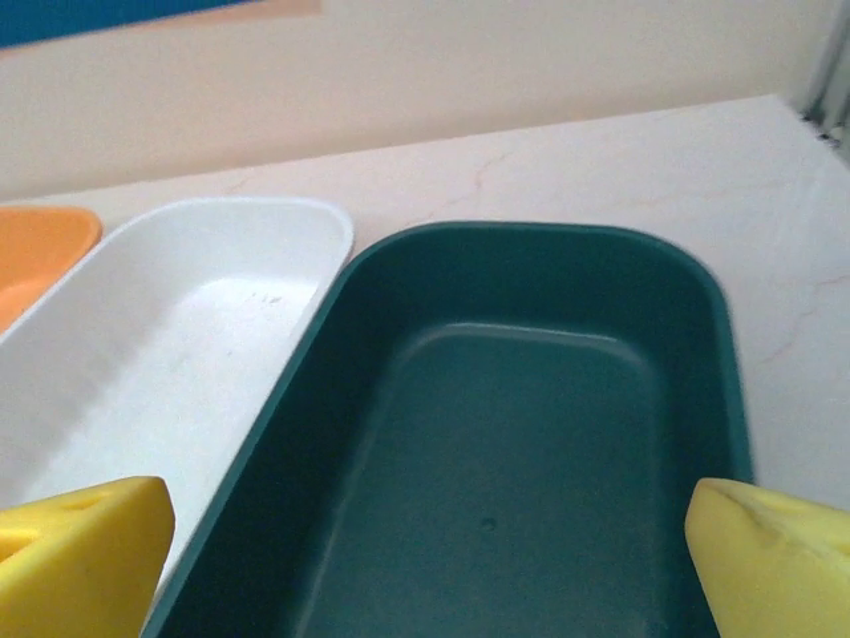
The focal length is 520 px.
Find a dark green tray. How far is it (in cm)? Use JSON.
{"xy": [531, 237], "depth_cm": 24.9}
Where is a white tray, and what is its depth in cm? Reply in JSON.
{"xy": [199, 319], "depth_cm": 33.9}
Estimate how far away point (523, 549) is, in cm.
20.7
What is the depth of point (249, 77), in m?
0.440
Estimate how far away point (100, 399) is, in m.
0.300
